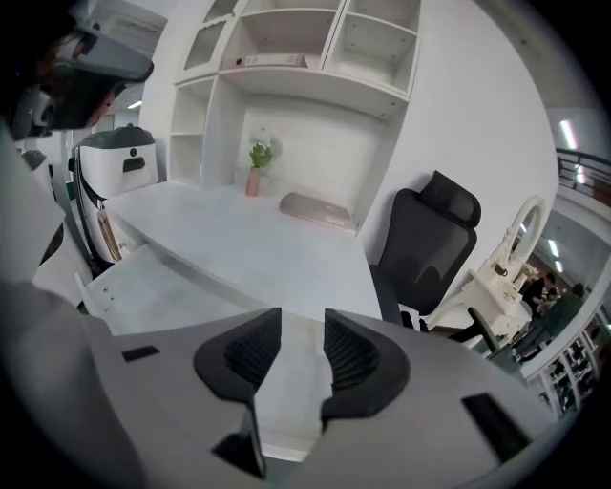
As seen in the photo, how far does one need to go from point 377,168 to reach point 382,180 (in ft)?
0.38

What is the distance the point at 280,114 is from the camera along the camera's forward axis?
0.57m

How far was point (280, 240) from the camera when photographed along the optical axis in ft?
1.28

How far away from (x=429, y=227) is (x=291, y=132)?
821 millimetres

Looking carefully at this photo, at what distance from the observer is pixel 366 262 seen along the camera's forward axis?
40.9 cm

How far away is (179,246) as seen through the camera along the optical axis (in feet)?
0.86

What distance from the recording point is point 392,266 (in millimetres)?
650

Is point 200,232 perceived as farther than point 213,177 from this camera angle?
No

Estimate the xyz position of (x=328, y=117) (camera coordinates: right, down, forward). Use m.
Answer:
(0.108, -0.568, 0.545)

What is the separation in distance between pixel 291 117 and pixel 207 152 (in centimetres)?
41.9

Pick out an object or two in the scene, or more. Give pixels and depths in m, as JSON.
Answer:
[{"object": "pinkish flat book", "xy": [315, 209], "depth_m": 0.545}]

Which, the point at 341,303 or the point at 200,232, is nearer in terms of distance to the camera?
the point at 341,303

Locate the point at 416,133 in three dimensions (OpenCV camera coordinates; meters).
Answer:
(0.515, -0.497, 0.474)

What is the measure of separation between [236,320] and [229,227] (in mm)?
358

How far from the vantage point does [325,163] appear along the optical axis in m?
0.65

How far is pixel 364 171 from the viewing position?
62.9 cm

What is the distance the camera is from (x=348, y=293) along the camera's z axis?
0.940 ft
